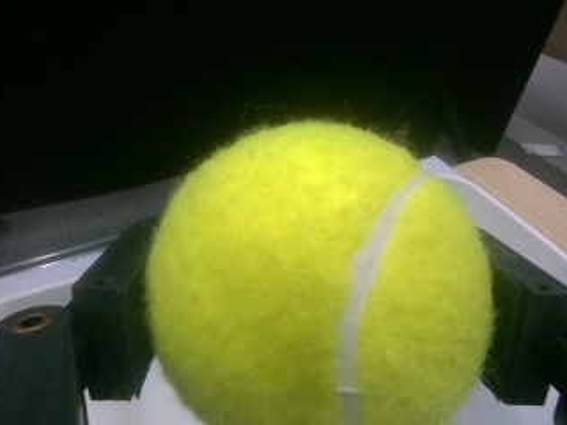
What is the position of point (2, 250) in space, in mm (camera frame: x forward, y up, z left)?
(1171, -121, 890)

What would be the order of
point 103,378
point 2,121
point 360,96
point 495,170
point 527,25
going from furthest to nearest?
1. point 360,96
2. point 527,25
3. point 2,121
4. point 495,170
5. point 103,378

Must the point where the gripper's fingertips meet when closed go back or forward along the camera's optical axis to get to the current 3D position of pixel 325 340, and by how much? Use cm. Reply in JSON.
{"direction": "back", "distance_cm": 5.8}

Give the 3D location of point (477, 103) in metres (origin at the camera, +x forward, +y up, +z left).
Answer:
(1.290, 0.359, -0.636)

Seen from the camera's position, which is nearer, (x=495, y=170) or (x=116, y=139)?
(x=495, y=170)

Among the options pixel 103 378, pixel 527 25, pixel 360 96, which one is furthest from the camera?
pixel 360 96

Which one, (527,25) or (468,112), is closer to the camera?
(527,25)

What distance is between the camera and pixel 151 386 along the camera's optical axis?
23.7cm

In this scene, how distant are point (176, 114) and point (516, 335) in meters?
1.11

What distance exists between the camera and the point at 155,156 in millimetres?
1152

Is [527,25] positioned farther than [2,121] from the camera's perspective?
Yes

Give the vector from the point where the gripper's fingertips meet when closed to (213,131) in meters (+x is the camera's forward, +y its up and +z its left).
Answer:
(1.048, 0.251, 0.216)

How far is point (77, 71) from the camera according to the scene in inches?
35.41

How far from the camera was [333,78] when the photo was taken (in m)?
1.18

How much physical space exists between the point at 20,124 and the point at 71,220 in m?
0.41

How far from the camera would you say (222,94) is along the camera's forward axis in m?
1.08

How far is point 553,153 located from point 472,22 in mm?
844

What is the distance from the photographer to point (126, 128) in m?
1.05

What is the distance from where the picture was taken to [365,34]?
3.621 feet

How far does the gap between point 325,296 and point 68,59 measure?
1.03 m

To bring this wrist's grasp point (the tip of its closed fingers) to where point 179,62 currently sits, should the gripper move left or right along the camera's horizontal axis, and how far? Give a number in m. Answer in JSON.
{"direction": "left", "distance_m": 0.269}

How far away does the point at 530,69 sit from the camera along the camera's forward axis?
112.7cm

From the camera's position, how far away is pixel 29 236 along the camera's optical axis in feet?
3.98

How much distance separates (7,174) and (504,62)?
1456mm

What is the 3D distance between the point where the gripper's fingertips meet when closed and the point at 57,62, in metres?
0.99

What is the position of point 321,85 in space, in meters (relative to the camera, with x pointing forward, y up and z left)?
(1.181, 0.387, -0.115)

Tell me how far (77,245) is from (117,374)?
1296 mm
